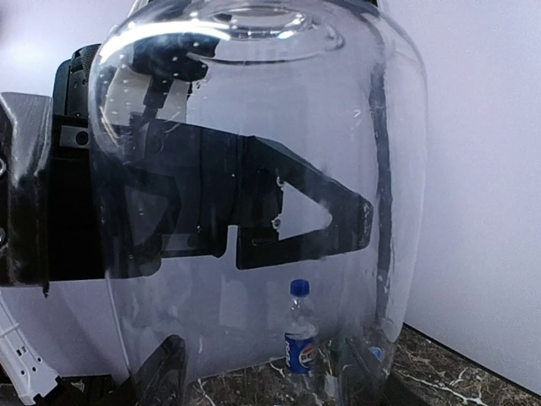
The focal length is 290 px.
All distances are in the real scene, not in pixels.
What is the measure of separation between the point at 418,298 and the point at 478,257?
0.678ft

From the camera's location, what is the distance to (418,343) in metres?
0.550

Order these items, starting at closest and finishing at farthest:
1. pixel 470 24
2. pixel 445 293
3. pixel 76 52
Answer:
pixel 76 52 → pixel 470 24 → pixel 445 293

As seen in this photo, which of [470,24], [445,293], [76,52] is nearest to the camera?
[76,52]

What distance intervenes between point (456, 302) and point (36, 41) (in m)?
1.034

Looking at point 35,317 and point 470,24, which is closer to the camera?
point 470,24

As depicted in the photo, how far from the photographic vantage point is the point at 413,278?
2.111 feet

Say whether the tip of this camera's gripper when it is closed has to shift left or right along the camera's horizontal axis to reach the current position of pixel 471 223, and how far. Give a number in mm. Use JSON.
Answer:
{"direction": "right", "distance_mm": 426}

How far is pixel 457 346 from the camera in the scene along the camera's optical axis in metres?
0.504

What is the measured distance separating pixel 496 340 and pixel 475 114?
46.0 centimetres

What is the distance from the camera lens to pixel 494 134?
415 millimetres

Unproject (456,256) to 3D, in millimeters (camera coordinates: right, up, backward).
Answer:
(419, -115, -525)

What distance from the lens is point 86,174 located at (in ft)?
0.348

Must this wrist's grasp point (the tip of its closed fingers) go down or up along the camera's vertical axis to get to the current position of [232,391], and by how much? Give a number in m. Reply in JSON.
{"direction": "down", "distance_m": 0.311}

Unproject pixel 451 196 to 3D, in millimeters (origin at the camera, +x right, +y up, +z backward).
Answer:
(405, 15, -530)

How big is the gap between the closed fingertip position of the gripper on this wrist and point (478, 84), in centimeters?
60.8

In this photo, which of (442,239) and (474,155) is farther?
(442,239)

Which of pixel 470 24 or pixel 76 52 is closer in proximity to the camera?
pixel 76 52

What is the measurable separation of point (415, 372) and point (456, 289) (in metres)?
0.202

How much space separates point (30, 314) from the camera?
1.424 feet

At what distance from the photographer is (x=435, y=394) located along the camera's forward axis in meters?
0.387

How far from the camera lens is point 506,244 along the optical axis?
407 millimetres

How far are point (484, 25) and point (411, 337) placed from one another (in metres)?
0.702

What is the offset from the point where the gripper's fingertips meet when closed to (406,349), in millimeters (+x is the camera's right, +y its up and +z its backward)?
(323, -277, -448)

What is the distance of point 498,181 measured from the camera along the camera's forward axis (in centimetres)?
42.0

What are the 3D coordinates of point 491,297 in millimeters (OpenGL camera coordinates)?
(460, -188, -435)

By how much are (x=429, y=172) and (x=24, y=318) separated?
3.093ft
